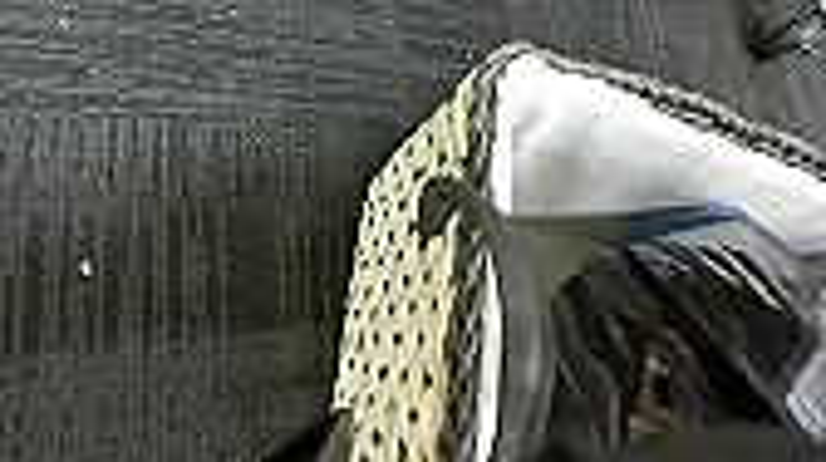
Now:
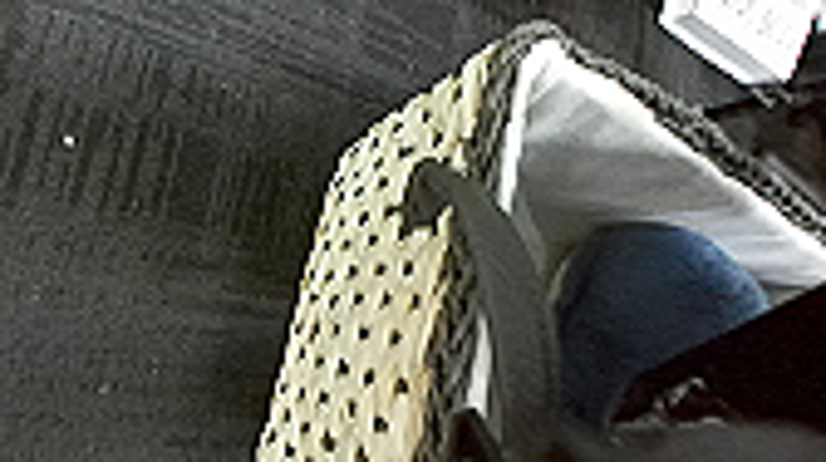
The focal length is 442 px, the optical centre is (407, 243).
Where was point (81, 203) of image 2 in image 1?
[120, 346]
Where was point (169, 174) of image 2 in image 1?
[221, 274]
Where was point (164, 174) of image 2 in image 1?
[214, 276]
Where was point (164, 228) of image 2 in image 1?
[232, 346]
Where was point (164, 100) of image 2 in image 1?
[191, 182]
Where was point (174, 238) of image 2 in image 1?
[247, 355]
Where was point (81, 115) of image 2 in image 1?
[94, 231]
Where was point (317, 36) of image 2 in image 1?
[349, 50]
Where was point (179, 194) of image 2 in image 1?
[237, 295]
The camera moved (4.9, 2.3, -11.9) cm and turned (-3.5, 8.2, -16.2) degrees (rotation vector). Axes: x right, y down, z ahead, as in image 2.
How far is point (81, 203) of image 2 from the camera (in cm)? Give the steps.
Same point in image 1: (120, 346)
Lens distortion: small
Without the rotation = (120, 346) rotated by (3.5, -8.2, 16.2) degrees = (7, 226)
Disparity in x = 7 - 81 = -74 px
Pixels from centre = 7 - 407 = -400 px
Depth = (focal length × move right - pixels from centre × move ahead) / disparity = (442 × 4.9 - (-400) × (-11.9)) / (-74) = (2165.8 - 4760) / (-74) = -2594.2 / (-74) = 35.1 cm
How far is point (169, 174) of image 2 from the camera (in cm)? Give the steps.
Same point in image 1: (221, 274)
Lens distortion: small
Without the rotation = (221, 274) rotated by (3.5, -8.2, 16.2) degrees = (144, 182)
Disparity in x = 144 - 169 = -25 px
Pixels from centre = 144 - 407 = -263 px
Depth = (focal length × move right - pixels from centre × move ahead) / disparity = (442 × 4.9 - (-263) × (-11.9)) / (-25) = (2165.8 - 3129.7) / (-25) = -963.9 / (-25) = 38.6 cm
